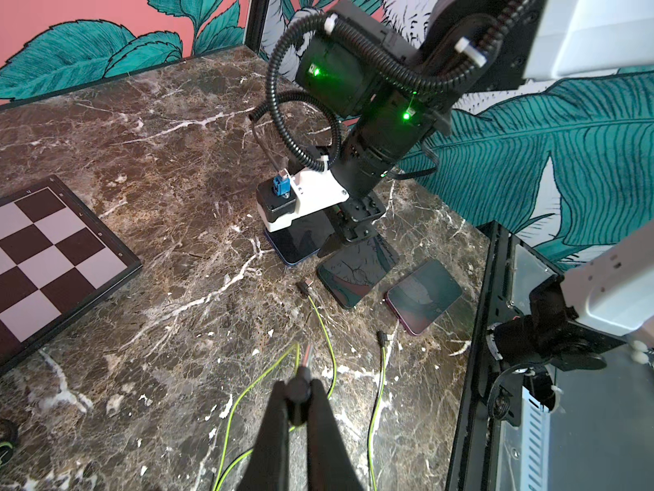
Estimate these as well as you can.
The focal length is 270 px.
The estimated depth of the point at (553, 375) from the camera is 0.50m.
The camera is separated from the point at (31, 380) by 0.22m.
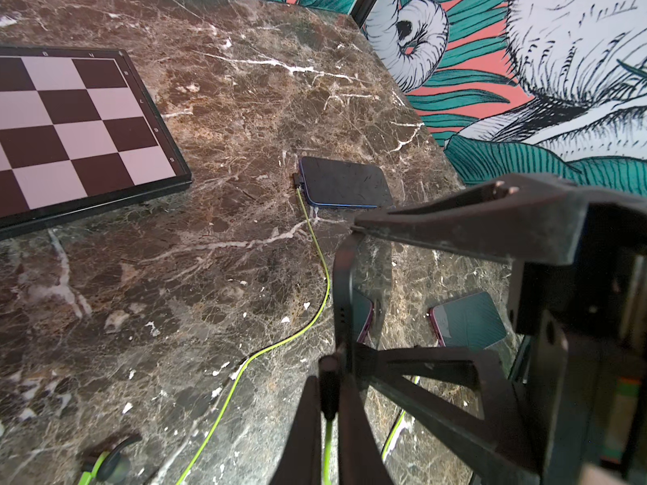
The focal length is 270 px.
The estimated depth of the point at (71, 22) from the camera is 0.29m.
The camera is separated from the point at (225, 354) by 0.24m.
